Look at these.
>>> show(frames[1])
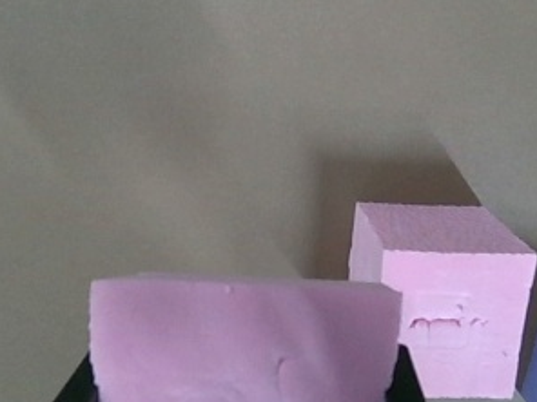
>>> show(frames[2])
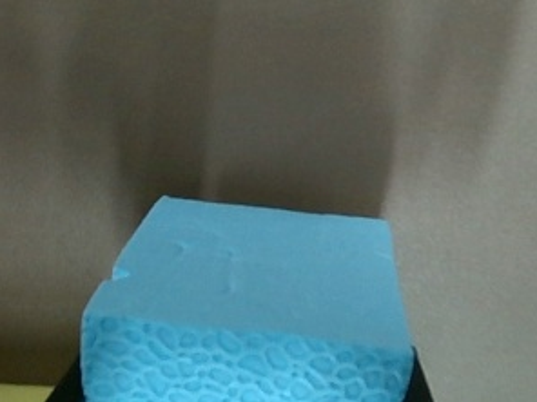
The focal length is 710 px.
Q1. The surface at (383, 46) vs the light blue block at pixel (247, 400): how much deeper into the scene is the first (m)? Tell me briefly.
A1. By about 0.045 m.

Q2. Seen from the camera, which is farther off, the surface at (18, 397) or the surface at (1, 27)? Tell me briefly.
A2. The surface at (18, 397) sits farther back.

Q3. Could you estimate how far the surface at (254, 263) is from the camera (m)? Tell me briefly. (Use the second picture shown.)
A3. The camera is 0.146 m from the surface at (254, 263).

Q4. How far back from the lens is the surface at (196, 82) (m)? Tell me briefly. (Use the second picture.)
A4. Its depth is about 0.179 m.

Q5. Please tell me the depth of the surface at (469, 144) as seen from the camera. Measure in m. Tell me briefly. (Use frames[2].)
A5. It's 0.181 m away.

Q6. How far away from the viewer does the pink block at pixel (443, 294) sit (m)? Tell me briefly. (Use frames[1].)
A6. It's about 0.271 m away.

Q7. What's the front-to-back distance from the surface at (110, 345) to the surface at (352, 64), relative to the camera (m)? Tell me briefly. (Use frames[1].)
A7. Approximately 0.163 m.

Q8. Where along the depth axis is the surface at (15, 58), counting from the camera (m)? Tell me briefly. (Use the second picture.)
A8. I'd estimate 0.180 m.

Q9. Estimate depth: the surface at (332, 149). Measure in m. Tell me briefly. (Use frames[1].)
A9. 0.313 m.

